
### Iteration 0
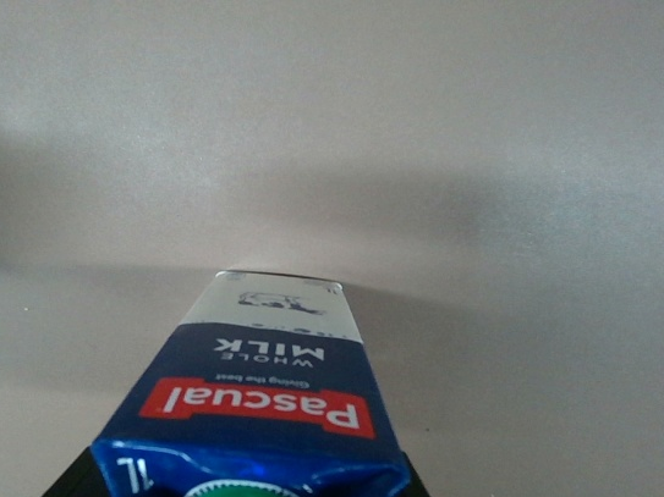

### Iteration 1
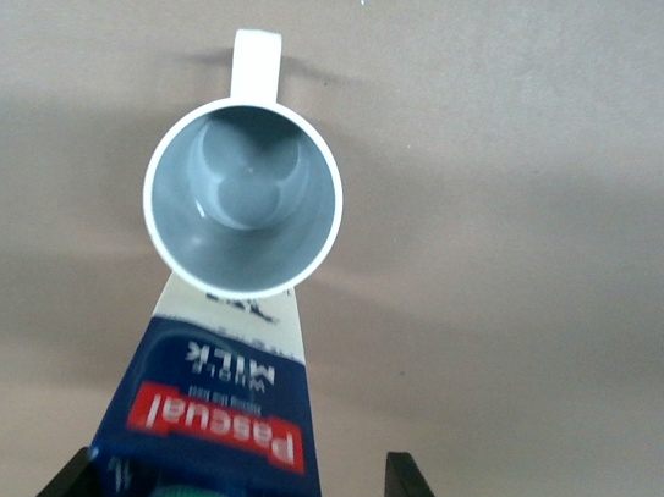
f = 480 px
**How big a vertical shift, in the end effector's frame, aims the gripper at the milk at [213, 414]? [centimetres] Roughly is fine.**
3 up

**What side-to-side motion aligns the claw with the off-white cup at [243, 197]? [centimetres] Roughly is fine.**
1 left

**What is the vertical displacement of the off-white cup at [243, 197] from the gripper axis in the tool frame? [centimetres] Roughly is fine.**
11 up

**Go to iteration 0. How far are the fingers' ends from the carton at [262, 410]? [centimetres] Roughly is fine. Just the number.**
5

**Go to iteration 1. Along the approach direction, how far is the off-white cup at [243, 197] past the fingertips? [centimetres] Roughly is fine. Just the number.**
13

